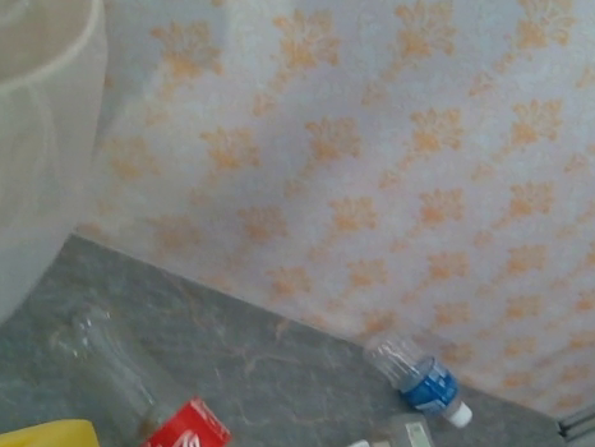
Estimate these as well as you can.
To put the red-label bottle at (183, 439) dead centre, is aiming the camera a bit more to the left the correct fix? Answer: Yes
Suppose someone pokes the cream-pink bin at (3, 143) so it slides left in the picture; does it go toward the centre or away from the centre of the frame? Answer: Away from the centre
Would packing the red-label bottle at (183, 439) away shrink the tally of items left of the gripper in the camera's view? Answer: Yes
